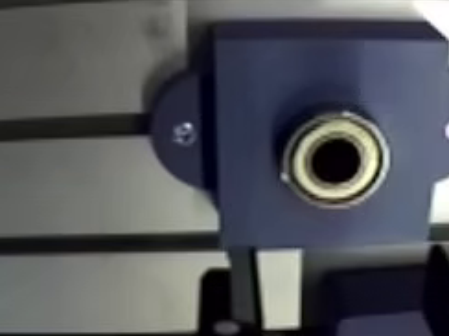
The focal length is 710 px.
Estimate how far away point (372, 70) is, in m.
0.215
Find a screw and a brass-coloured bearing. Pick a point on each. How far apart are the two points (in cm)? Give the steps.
Screw: pixel (184, 131), depth ~ 23.9 cm
Brass-coloured bearing: pixel (333, 156), depth ~ 22.4 cm
Gap in the image plane ~ 4.9 cm
Depth gap = 23.9 - 22.4 = 1.5 cm
Total distance = sqrt(gap in the image plane**2 + depth gap**2) = sqrt(4.9**2 + 1.5**2) = 5.1 cm
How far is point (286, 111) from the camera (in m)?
0.220
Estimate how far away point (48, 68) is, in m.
0.237
